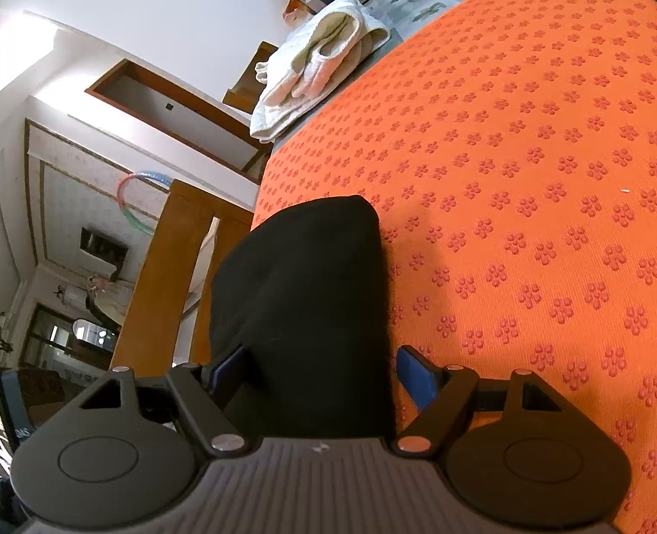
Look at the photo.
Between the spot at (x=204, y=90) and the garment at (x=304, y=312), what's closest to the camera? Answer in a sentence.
The garment at (x=304, y=312) sits closer.

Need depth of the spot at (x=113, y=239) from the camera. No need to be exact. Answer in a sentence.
I'd estimate 3.2 m.

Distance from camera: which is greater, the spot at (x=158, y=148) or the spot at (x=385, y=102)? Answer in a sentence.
The spot at (x=158, y=148) is further away.

